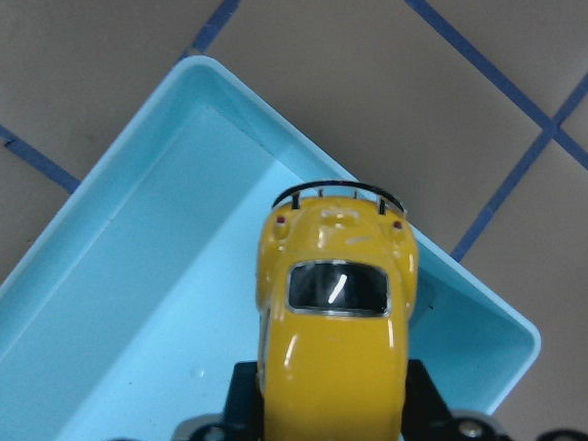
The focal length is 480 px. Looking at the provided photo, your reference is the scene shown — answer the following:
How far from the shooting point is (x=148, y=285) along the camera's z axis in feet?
1.004

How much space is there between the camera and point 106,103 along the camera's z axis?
0.963 ft

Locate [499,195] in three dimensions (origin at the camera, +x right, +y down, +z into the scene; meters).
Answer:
(0.147, -0.018, 0.342)

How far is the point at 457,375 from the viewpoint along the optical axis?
280 millimetres

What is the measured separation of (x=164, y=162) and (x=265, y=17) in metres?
0.111

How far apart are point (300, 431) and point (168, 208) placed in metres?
0.208

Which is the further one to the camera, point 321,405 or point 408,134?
point 408,134

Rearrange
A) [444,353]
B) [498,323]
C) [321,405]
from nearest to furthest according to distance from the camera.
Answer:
1. [321,405]
2. [498,323]
3. [444,353]

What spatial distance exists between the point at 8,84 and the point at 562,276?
40.0 cm

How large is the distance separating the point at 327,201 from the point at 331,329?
40 millimetres

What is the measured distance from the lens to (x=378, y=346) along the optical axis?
0.121m

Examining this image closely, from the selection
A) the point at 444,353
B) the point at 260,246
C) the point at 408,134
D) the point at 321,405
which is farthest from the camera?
the point at 408,134

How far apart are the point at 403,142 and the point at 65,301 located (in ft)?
0.799

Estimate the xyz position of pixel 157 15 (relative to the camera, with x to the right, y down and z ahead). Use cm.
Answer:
(-8.4, -12.6, 29.1)

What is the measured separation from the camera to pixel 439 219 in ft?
1.106

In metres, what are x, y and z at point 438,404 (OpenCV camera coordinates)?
(0.038, 0.049, 0.126)

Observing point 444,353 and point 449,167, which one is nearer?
point 444,353

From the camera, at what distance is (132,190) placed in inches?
11.72

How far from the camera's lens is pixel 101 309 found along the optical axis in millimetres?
303

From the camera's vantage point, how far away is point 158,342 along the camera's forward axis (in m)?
0.312

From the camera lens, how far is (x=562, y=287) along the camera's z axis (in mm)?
359

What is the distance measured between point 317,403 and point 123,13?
264 mm
